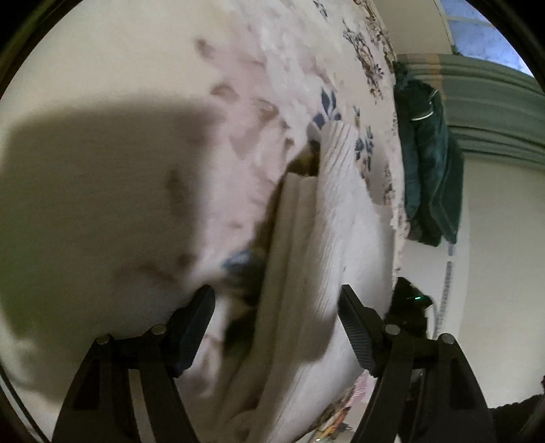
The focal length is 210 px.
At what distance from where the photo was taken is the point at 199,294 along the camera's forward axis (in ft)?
0.29

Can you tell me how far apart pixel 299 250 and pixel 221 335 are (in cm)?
6.5

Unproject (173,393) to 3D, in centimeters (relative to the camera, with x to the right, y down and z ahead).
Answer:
(-3.0, 4.8, 4.1)

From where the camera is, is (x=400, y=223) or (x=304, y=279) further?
(x=400, y=223)

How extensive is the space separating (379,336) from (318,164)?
0.435ft

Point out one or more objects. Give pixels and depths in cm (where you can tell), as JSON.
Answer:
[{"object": "floral blanket", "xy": [136, 170], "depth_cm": 6.2}, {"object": "small white ribbed garment", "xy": [326, 258], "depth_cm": 10.7}, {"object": "green light", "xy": [419, 297]}, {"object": "dark green garment", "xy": [425, 163], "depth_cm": 64.9}]

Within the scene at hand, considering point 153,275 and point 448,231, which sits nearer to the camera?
point 153,275

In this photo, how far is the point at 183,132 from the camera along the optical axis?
0.241 ft

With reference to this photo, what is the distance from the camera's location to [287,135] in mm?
126

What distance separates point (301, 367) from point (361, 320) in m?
0.04

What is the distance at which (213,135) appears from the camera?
84mm

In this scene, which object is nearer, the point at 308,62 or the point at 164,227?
the point at 164,227

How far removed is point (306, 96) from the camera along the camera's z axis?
0.14 metres

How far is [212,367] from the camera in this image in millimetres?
97

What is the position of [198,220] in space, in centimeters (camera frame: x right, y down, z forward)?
(-3.4, -0.4, 8.6)

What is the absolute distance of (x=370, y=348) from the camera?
0.07 m

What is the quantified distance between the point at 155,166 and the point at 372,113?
14.97 inches

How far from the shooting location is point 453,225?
76.6cm
